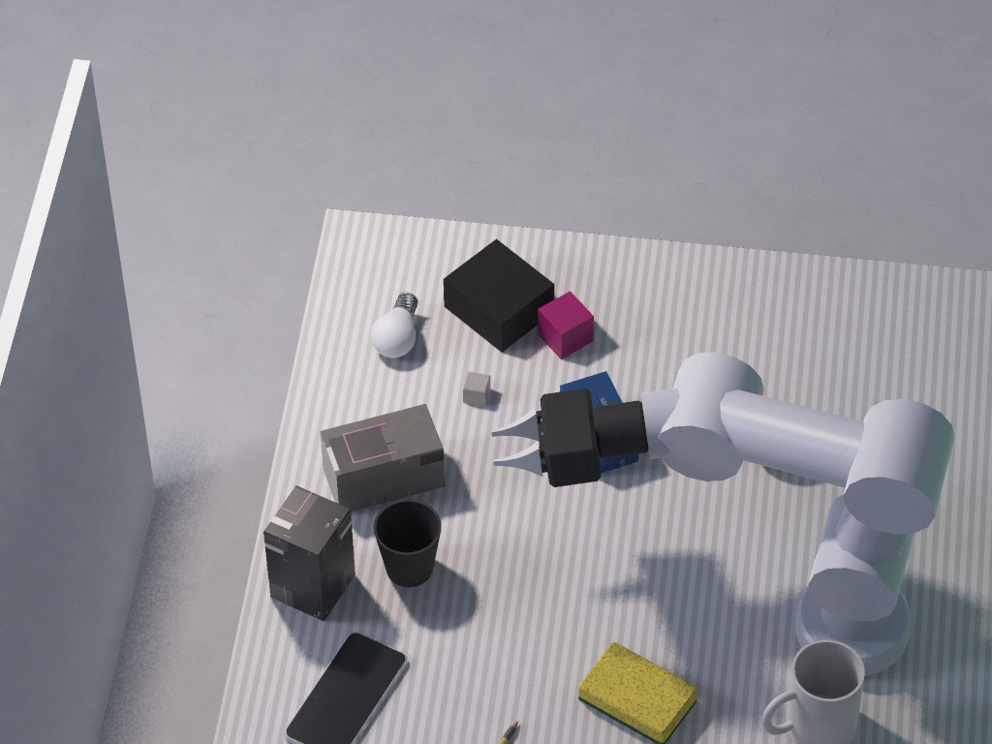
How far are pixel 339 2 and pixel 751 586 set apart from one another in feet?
5.767

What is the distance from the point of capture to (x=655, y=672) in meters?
3.631

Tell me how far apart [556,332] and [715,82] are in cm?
128.0

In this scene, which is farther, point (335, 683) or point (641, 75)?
point (641, 75)

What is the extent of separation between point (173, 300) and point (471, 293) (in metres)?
1.014

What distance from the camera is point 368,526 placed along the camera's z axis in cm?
378.6

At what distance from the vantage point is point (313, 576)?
364.6 centimetres

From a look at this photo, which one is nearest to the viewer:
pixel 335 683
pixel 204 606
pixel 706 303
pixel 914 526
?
pixel 914 526

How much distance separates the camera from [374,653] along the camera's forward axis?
3.672 m

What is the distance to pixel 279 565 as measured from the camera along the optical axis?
3.664m

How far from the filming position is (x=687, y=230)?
491.4 centimetres

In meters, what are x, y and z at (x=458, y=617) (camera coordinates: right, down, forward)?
(-0.041, 0.271, 3.710)

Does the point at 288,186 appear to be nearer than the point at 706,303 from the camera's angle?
No

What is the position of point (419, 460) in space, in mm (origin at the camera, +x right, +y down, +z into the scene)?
(-85, 99, 3765)

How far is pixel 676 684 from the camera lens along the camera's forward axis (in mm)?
3622

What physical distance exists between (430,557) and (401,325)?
13.04 inches

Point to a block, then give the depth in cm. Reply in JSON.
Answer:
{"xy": [477, 388], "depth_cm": 387.1}

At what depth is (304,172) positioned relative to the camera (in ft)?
16.365
